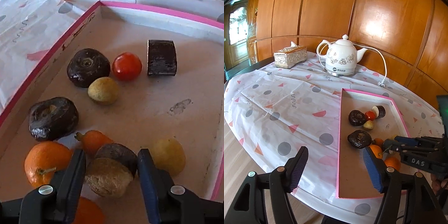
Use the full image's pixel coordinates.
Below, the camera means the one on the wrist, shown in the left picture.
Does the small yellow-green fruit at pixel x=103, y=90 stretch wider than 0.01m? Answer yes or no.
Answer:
yes
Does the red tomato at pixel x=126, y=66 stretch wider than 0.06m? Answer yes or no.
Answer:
no
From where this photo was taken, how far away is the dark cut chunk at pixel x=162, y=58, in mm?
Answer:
163mm
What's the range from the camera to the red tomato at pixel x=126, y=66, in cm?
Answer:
17.5cm
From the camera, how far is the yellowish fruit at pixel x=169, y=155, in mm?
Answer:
127mm
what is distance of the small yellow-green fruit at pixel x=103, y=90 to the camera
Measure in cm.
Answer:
16.4cm
